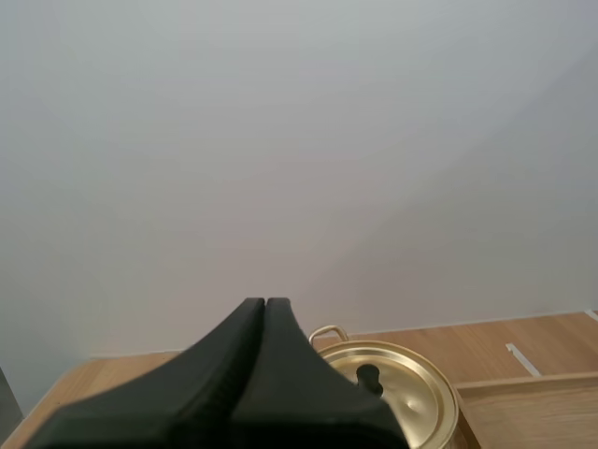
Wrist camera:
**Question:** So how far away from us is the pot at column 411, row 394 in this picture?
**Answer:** 36.4 centimetres

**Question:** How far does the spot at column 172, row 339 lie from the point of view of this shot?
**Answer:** 57.3 centimetres

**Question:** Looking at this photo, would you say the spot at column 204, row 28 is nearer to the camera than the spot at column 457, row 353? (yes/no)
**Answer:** Yes

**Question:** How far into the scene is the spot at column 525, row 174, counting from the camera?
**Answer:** 50.5 centimetres

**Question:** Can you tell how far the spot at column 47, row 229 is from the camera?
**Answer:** 50.3 centimetres

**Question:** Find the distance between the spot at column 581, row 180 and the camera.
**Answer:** 51.2 centimetres

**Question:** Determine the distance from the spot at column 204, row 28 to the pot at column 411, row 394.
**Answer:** 46.0 centimetres

